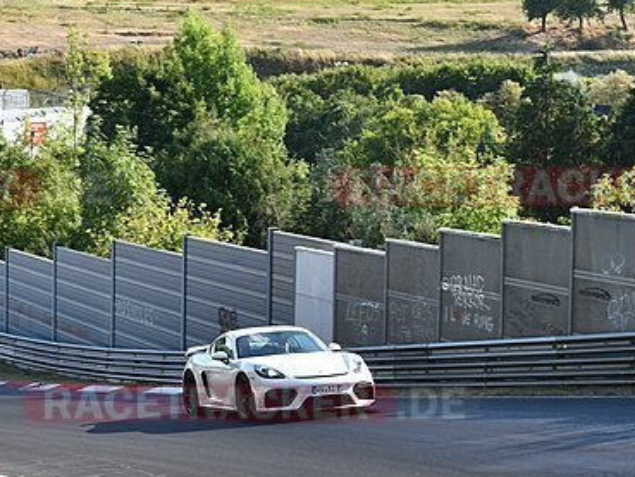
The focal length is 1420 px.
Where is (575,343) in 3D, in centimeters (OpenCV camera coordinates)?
(371, 151, 2077)

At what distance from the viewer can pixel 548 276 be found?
22606 mm

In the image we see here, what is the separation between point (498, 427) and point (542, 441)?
158 centimetres

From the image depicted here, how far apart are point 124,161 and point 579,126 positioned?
1019 inches

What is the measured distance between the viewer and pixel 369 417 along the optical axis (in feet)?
62.2

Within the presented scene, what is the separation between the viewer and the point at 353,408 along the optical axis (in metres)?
19.3

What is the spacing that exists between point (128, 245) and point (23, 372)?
491cm

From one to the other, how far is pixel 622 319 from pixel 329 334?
7050mm

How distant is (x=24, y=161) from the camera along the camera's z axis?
164 ft

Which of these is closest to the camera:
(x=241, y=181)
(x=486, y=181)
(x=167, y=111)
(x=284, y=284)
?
(x=284, y=284)

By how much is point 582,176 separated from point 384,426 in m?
44.2

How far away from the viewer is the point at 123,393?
28.0m

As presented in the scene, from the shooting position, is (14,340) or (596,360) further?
(14,340)

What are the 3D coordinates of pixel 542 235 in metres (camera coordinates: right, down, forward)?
(3.55, -0.06, 22.71)

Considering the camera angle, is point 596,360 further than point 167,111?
No

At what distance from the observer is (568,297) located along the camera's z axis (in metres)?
22.2

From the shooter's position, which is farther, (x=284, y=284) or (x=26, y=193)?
(x=26, y=193)

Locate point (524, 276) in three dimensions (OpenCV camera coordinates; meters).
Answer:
(3.30, 0.61, 23.04)

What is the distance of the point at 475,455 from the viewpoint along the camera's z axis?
14.5 meters

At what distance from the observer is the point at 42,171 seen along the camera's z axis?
156ft

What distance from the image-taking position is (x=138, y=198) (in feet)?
145

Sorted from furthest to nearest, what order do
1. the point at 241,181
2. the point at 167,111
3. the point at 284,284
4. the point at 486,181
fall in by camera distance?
the point at 167,111 → the point at 241,181 → the point at 486,181 → the point at 284,284

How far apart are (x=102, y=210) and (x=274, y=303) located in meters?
17.3
